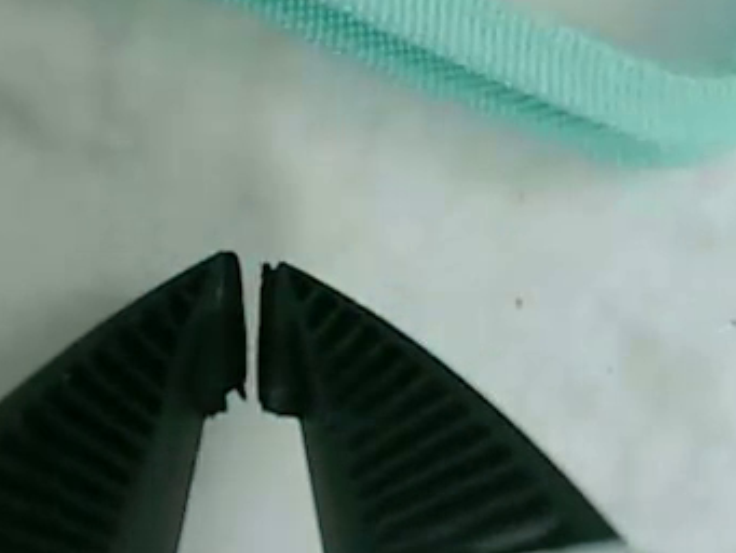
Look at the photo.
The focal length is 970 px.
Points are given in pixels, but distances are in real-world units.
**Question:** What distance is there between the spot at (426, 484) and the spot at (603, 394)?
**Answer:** 8.9 centimeters

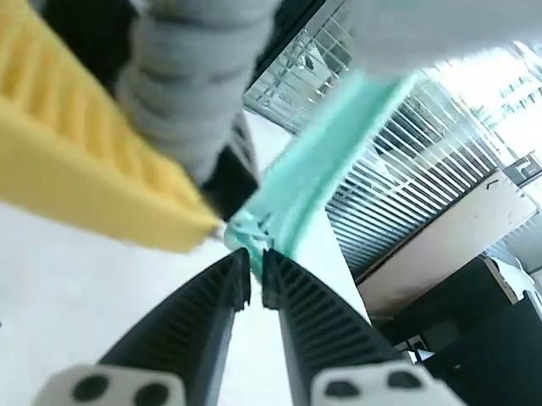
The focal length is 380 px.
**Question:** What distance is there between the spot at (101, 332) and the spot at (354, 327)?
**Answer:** 19.2 centimeters

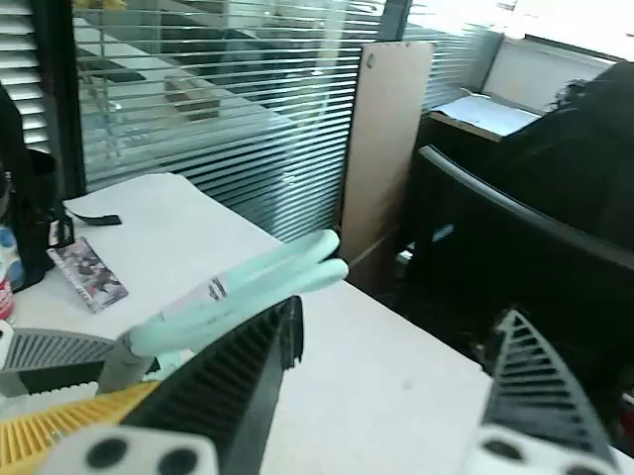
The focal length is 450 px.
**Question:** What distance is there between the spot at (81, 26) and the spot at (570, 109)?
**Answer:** 79.9 centimeters

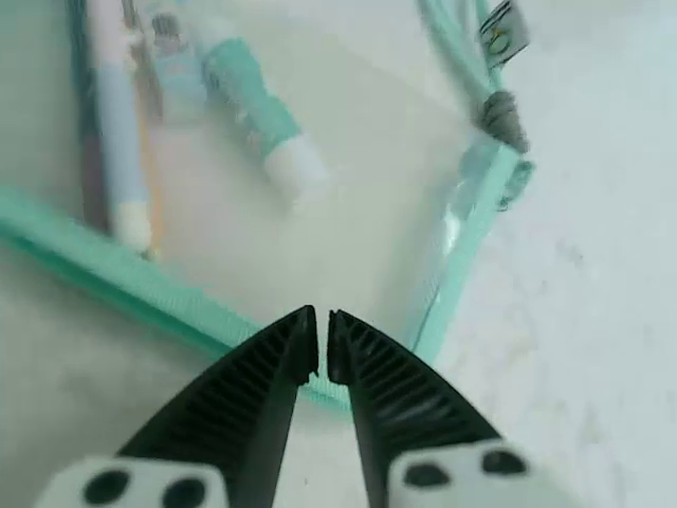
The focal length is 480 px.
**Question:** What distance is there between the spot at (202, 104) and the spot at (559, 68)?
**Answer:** 20.3 centimeters

